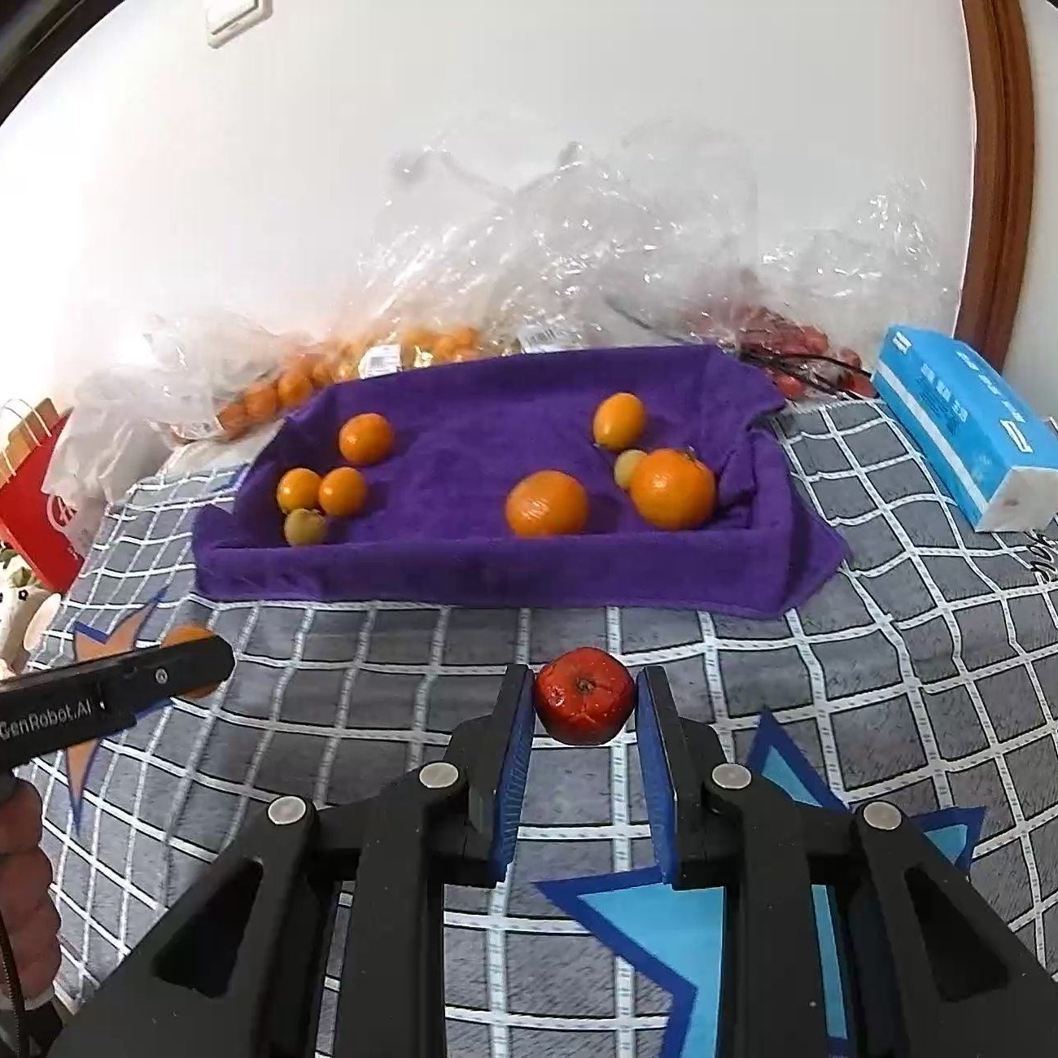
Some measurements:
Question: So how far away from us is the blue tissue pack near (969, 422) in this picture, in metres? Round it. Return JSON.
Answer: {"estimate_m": 0.23}

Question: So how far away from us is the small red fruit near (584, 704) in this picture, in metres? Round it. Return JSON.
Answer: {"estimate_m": 0.11}

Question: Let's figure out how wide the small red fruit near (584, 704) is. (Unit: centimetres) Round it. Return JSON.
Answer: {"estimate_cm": 2}

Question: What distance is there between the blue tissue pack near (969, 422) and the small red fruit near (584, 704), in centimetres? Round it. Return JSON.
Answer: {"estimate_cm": 28}

